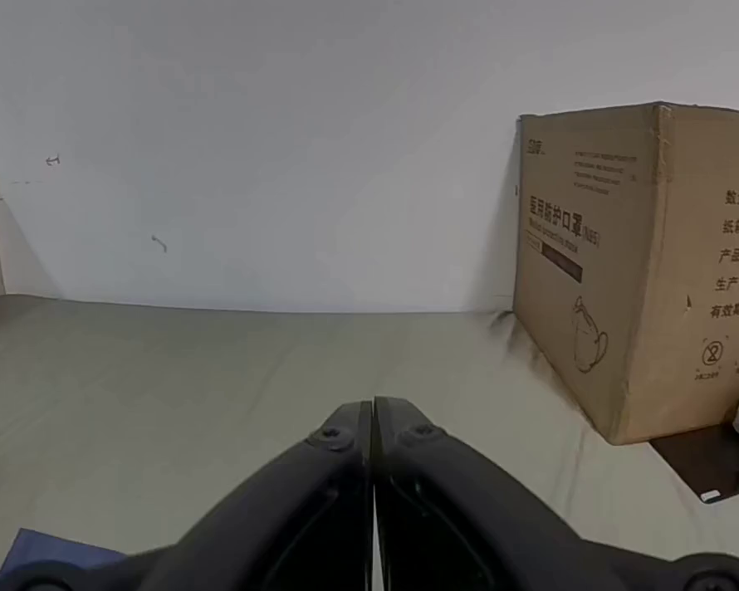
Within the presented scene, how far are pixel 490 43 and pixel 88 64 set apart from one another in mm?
1054

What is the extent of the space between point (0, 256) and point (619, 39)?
1.893 meters

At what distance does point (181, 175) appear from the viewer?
110.3 cm

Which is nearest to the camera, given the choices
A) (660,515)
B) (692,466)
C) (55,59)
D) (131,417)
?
(660,515)

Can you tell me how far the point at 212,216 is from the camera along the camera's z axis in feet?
3.728

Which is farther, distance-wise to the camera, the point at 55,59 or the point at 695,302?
the point at 55,59

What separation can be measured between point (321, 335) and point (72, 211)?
2.557 ft

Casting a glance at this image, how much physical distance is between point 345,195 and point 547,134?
0.496 metres

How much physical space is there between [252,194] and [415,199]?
1.323ft

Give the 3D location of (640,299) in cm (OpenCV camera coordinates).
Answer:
(36.5, 1.8, 57.5)

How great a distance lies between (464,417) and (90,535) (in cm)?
55.8

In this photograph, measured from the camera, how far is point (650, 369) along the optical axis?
0.600 metres

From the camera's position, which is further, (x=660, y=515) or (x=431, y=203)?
(x=431, y=203)

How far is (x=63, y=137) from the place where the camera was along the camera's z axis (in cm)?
106.7

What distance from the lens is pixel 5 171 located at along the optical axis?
1.094m

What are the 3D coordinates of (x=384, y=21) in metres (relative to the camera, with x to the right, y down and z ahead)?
(0.033, -0.639, 0.980)

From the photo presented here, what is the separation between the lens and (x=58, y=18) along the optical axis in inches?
37.61

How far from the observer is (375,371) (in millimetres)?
894

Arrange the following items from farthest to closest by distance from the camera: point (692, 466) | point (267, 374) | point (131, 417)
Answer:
point (267, 374), point (131, 417), point (692, 466)

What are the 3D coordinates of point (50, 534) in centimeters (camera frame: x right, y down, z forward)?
(-37.0, 30.3, 44.1)

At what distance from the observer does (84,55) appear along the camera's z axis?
3.262 feet

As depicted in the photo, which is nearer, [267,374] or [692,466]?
[692,466]

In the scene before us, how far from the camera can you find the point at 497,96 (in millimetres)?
1039
